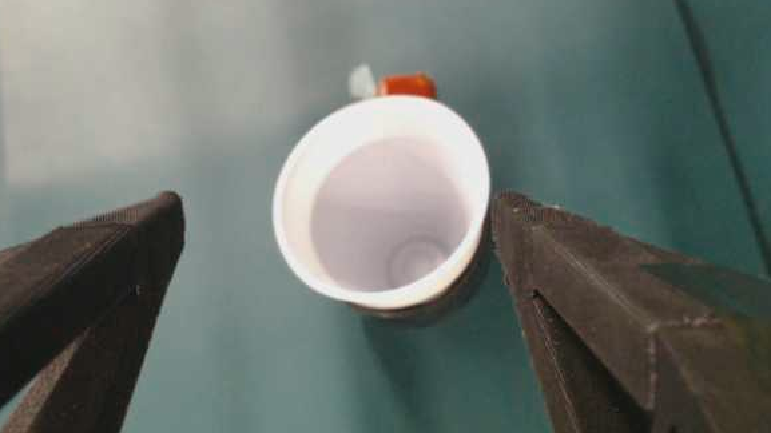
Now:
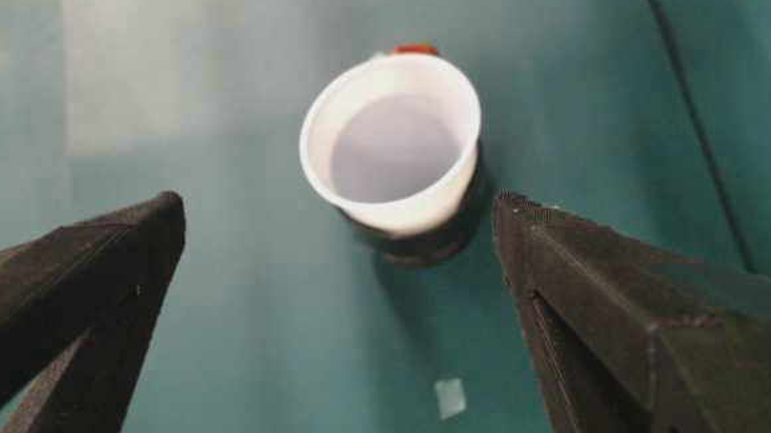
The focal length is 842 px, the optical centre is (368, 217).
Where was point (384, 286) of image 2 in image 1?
[374, 346]
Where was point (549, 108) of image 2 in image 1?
[562, 134]
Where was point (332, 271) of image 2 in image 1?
[313, 328]
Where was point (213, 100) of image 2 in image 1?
[171, 122]
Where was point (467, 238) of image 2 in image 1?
[469, 293]
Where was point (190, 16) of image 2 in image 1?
[142, 20]
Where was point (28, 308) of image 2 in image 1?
on the gripper
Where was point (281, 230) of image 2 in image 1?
[254, 278]
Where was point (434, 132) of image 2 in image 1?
[433, 179]
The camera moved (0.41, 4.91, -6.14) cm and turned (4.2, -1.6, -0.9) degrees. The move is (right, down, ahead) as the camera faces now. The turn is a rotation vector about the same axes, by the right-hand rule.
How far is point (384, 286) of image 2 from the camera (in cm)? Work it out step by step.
Match in image 1: (374, 346)
Lens distortion: small
Corrected for the turn = (374, 346) rotated by (-4.2, 1.6, 0.9) degrees = (395, 410)
Disparity in y = 410 − 286 = 124 px
Pixels from centre = 410 − 217 = 193 px
Depth = (focal length × move down − pixels from centre × move ahead) / disparity = (842 × 4.91 − 193 × (-6.14)) / 124 = (4134.22 − (-1185.02)) / 124 = 5319.24 / 124 = 42.9 cm
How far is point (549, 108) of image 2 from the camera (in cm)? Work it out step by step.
Match in image 1: (562, 134)
Lens distortion: small
Corrected for the turn = (562, 134) rotated by (-4.2, 1.6, 0.9) degrees = (587, 199)
Disparity in y = 199 − 108 = 91 px
Pixels from centre = 199 − 217 = -18 px
Depth = (focal length × move down − pixels from centre × move ahead) / disparity = (842 × 4.91 − (-18) × (-6.14)) / 91 = (4134.22 − 110.52) / 91 = 4023.7 / 91 = 44.2 cm
